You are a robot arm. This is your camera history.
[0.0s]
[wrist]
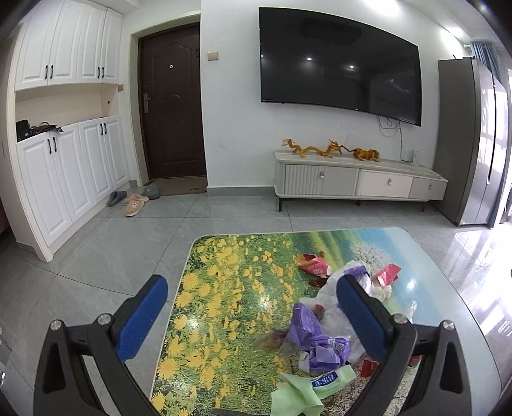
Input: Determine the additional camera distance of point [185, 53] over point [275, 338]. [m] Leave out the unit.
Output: 1.49
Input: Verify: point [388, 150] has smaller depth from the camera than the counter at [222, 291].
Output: No.
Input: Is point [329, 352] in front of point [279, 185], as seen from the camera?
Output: Yes.
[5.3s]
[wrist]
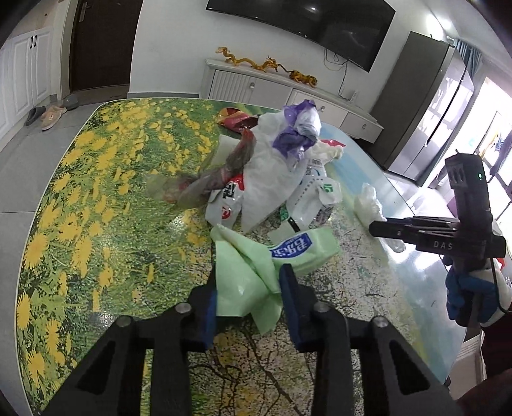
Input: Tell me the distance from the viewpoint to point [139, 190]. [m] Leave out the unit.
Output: 0.17
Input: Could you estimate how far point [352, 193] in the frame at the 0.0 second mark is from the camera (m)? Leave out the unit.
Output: 1.49
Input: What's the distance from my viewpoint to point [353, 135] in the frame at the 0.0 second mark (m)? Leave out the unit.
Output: 1.55
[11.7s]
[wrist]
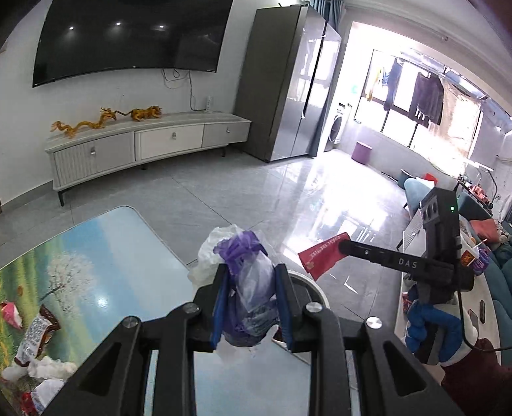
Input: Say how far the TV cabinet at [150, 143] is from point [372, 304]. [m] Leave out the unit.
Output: 1.73
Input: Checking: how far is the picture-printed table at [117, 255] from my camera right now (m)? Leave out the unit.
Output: 0.27
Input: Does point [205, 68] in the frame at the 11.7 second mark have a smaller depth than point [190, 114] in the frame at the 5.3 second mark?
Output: No.
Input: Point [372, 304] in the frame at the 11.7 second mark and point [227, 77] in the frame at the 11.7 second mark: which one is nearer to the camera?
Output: point [372, 304] in the frame at the 11.7 second mark
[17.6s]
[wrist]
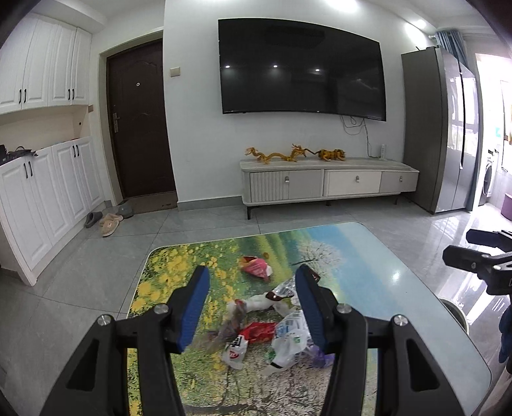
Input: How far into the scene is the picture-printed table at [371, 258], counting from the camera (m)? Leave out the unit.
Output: 0.39
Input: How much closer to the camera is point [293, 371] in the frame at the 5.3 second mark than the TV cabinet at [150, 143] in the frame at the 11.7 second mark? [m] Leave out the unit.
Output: 1.16
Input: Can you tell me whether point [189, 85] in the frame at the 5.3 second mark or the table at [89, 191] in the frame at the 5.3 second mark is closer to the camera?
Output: table at [89, 191] in the frame at the 5.3 second mark
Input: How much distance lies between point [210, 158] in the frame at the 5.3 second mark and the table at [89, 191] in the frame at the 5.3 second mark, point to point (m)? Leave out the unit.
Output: 0.14
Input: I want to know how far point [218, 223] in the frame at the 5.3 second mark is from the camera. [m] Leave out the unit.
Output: 0.16
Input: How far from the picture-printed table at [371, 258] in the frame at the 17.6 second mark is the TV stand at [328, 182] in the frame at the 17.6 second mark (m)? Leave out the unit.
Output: 1.25
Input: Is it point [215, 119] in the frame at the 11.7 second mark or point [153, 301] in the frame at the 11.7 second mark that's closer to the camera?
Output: point [153, 301] in the frame at the 11.7 second mark
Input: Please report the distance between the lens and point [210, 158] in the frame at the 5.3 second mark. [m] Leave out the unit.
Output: 0.22
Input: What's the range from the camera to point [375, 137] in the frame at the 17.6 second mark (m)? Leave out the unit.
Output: 1.73
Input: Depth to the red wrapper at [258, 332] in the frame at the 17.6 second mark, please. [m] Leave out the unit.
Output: 0.25
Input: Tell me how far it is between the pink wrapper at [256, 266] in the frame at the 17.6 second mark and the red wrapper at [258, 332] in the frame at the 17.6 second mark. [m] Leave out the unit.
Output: 0.14
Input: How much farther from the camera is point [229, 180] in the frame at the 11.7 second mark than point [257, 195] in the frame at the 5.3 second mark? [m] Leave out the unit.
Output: 1.40
